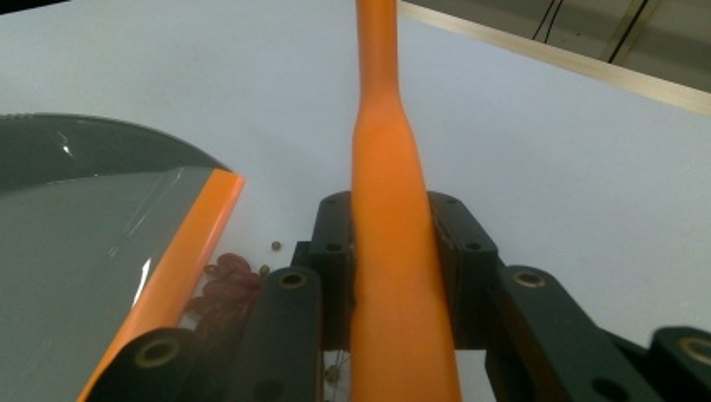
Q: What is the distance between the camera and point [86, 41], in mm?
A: 310 millimeters
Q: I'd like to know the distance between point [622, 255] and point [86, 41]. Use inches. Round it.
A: 16 inches
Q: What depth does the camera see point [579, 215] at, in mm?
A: 196 millimeters
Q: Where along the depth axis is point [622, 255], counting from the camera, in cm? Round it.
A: 18 centimeters
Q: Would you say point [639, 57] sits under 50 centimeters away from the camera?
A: no
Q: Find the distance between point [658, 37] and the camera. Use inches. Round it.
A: 42 inches
